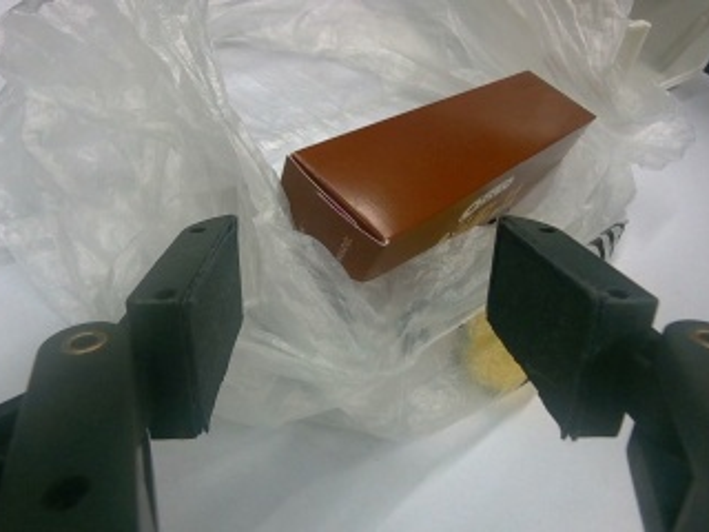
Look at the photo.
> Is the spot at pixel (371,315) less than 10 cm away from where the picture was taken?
Nope
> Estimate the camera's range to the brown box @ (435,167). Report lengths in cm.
18.7
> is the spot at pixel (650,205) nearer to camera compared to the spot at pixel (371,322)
Nope
